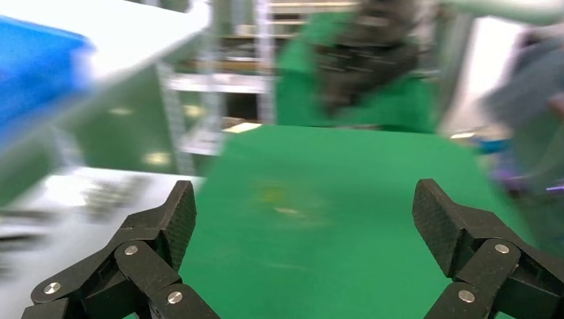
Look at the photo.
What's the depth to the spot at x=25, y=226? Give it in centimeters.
61.6
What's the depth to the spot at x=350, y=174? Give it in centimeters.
66.2
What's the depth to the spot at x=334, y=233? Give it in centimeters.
52.9
